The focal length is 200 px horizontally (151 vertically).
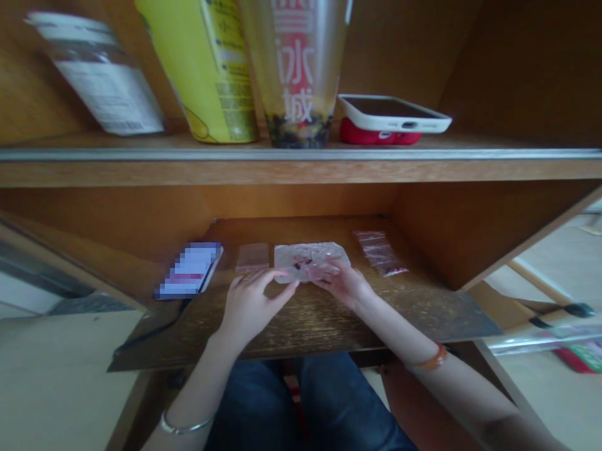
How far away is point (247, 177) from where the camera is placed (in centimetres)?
16.2

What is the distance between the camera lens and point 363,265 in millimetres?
450

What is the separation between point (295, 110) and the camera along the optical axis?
0.511 ft

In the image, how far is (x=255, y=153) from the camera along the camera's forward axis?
15.6 centimetres

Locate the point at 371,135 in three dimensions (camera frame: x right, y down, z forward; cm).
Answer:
(7.3, -12.4, 20.4)

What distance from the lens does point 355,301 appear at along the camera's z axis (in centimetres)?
29.9

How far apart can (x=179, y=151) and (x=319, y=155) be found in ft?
0.340

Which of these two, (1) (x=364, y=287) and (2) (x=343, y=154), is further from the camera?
(1) (x=364, y=287)

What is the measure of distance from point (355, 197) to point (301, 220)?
18.8cm

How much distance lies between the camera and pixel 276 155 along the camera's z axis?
0.156m

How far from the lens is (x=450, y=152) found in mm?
157

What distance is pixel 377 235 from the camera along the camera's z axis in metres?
0.505

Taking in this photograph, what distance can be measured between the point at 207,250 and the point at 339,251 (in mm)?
304

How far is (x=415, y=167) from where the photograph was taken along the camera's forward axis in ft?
0.522

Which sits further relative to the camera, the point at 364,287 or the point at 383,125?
the point at 364,287

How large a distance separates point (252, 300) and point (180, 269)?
0.808 feet

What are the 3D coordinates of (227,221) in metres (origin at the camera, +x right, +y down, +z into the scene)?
(-0.224, -0.014, 0.631)

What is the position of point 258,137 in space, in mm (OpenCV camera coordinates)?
(-43, -121, 213)

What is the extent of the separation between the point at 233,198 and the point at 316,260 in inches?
12.74

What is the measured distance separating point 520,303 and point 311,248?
0.511 meters
